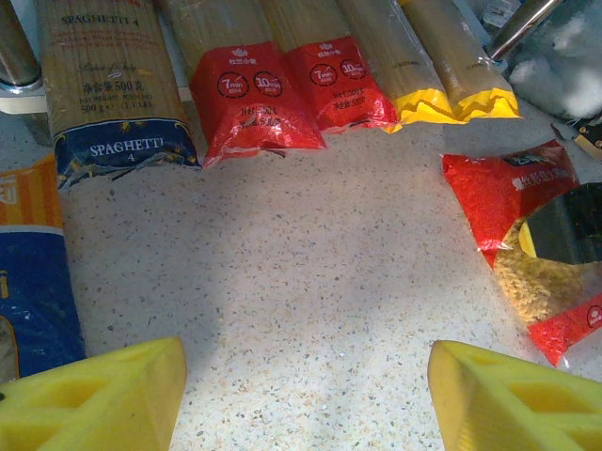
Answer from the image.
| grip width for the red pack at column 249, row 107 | 3 inches |
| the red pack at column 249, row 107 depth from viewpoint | 9 inches |
